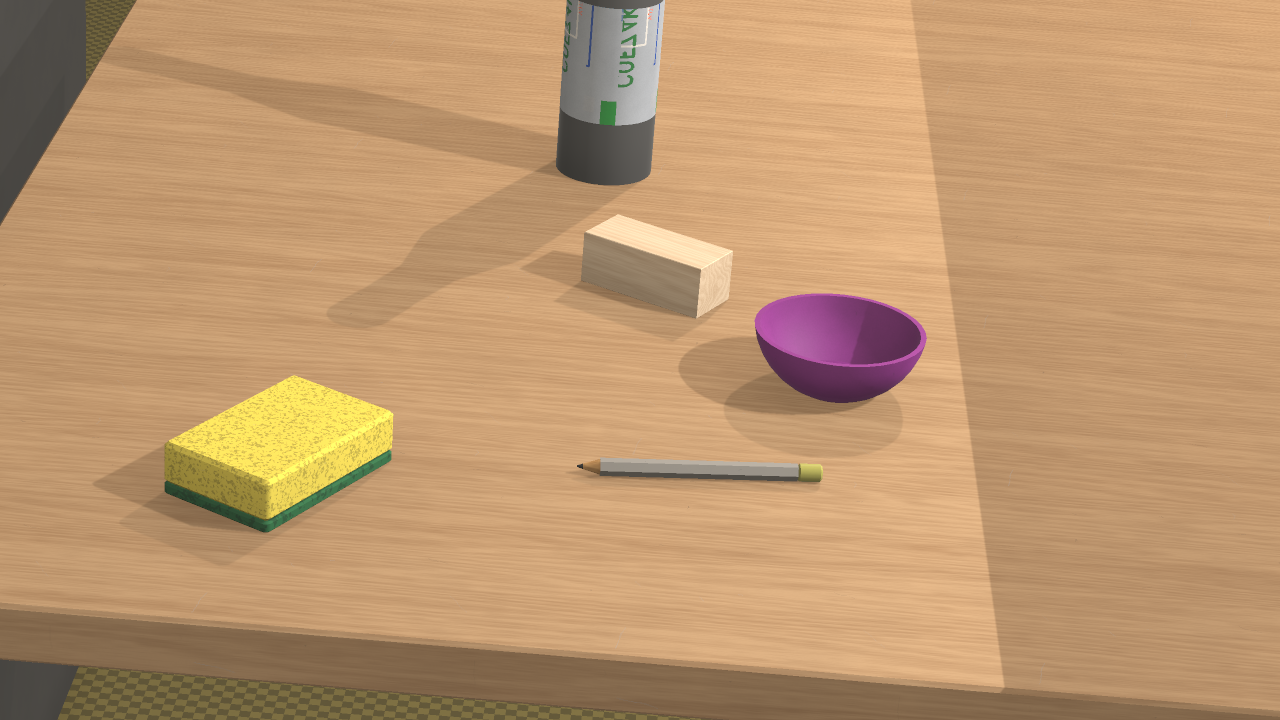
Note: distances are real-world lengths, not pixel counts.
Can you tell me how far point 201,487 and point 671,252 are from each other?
360mm

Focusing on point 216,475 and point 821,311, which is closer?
point 216,475

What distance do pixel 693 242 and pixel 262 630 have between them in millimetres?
449

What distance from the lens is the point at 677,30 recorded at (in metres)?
2.111

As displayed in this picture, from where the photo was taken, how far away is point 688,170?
73.63 inches

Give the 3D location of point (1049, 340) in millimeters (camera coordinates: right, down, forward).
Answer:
(232, -11, 1677)

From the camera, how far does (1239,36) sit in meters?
2.193

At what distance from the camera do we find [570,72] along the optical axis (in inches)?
71.63

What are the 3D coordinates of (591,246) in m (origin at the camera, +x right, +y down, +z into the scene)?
(-0.028, -0.065, 1.691)

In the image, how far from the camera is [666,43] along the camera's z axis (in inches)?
82.06

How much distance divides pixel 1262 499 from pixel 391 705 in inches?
48.36

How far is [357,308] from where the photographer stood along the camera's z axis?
164.7 centimetres

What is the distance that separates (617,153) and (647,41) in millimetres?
73

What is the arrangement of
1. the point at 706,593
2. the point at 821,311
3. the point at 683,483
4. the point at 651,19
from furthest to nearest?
the point at 651,19
the point at 821,311
the point at 683,483
the point at 706,593

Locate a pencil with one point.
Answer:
[705, 469]

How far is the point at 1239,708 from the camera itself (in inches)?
52.48

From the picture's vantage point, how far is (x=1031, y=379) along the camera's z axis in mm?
1629

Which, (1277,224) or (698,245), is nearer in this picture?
(698,245)

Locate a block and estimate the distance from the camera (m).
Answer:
(656, 266), 1.671 m
